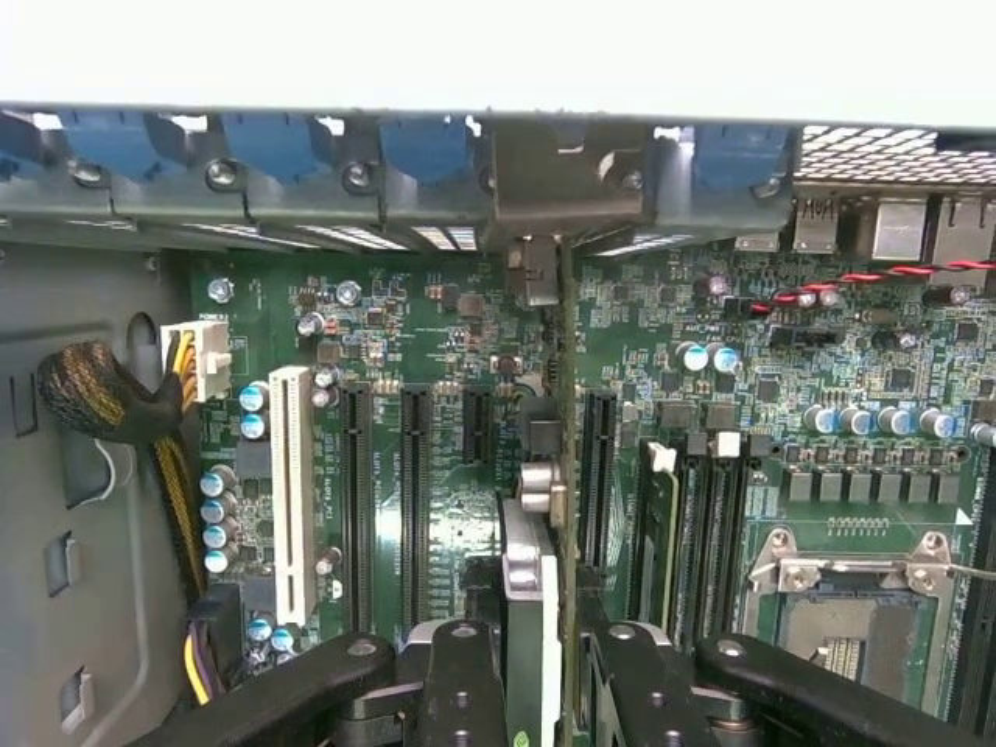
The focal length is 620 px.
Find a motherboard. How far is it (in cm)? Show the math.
Location: (800, 517)
Endpoints: (201, 437), (980, 489)
Apparent span = sqrt((980 - 201)^2 + (489 - 437)^2) = 781 px
Actual span: about 27.4 cm
Depth = focal length * actual span / apparent span = 620 * 27.4 / 781 = 21.8 cm
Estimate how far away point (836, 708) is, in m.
0.083
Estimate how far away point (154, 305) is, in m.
0.193
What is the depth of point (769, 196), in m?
0.093
